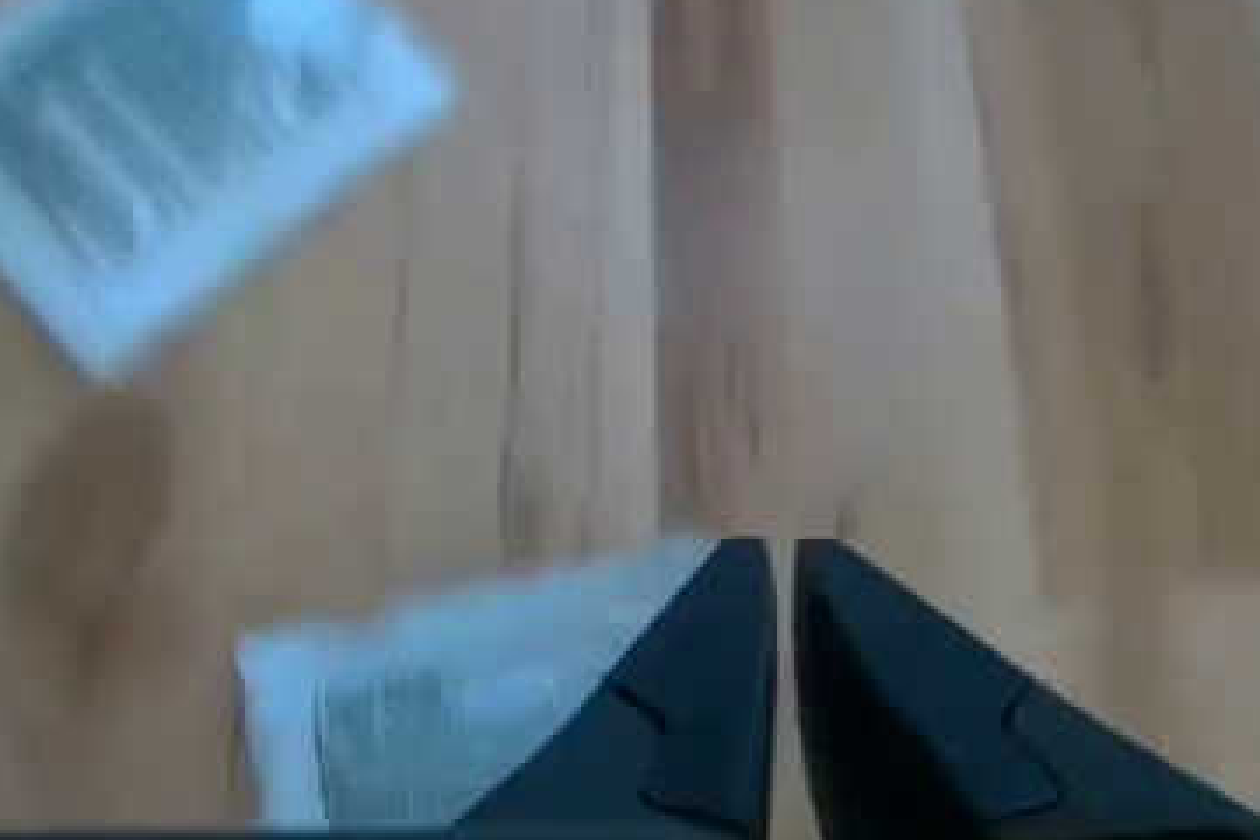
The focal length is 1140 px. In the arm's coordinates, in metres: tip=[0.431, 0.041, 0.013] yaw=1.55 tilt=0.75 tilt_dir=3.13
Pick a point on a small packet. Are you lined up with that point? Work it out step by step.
Small packet: pixel (180, 89)
Going straight down, the gripper lands at: (771, 625)
Offset right in the image ≈ -0.076 m
Offset up in the image ≈ 0.067 m
Image right, in the arm's axes = (cos(yaw), sin(yaw)) = (cos(1.55), sin(1.55)) = (0.021, 1.000)
Image up, in the arm's axes = (-sin(yaw), cos(yaw)) = (-1.000, 0.021)
Move = offset right × image right + offset up × image up = -0.076 × (0.021, 1.000) + 0.067 × (-1.000, 0.021) = (-0.069, -0.075) m
New position = tip + move = (0.431, 0.041) + (-0.069, -0.075) = (0.362, -0.034) m
Length of the move = √((-0.069)² + (-0.075)²) = 0.102 m
Lined up (within 0.02 m)? 0.102 ≥ 0.02, so no
